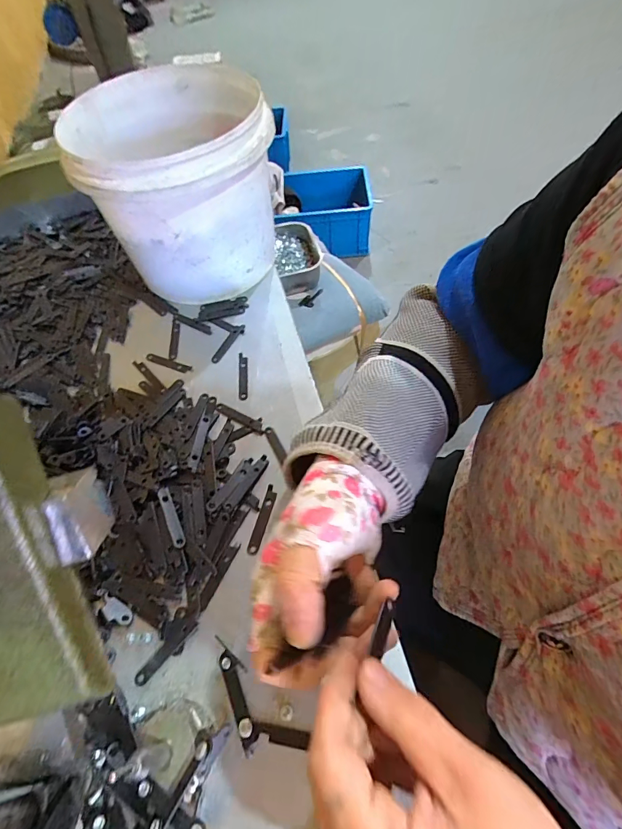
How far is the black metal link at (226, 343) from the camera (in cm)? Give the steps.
Endpoints: (223, 321), (215, 364)
Physical span ≈ 4.4 cm
Span in pixels = √((223 − 215)² + (364 − 321)²) = 44 px
Focal length ≈ 410 px
Distance = focal length × physical span / span in pixels = 410 × 4.4 / 44 = 41.0 cm
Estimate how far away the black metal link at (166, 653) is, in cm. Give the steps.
Endpoints: (189, 620), (140, 687)
Physical span ≈ 5.5 cm
Span in pixels = √((189 − 140)² + (687 − 620)²) = 83 px
Distance = focal length × physical span / span in pixels = 410 × 5.5 / 83 = 27.2 cm
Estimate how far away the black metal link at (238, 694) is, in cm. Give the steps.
Endpoints: (224, 649), (250, 745)
Physical span ≈ 6.3 cm
Span in pixels = √((250 − 224)² + (745 − 649)²) = 99 px
Distance = focal length × physical span / span in pixels = 410 × 6.3 / 99 = 26.1 cm
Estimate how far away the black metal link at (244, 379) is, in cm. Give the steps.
Endpoints: (243, 354), (243, 401)
Physical span ≈ 4.4 cm
Span in pixels = 401 − 354 = 47 px
Distance = focal length × physical span / span in pixels = 410 × 4.4 / 47 = 38.4 cm
